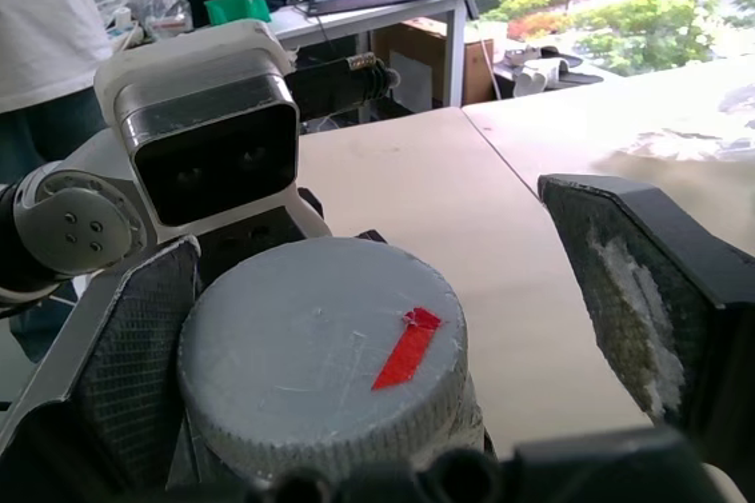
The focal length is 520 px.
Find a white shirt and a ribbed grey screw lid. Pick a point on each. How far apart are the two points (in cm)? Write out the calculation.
White shirt: pixel (3, 36), depth ~ 91.7 cm
Ribbed grey screw lid: pixel (288, 340), depth ~ 8.2 cm
Gap across the image ~ 64.5 cm
Depth gap = 91.7 - 8.2 = 83.5 cm
Distance = sqrt(gap across the image**2 + depth gap**2) = sqrt(64.5**2 + 83.5**2) = 105.5 cm
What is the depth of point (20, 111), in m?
0.977
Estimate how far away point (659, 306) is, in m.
0.066
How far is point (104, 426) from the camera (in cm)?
6.5
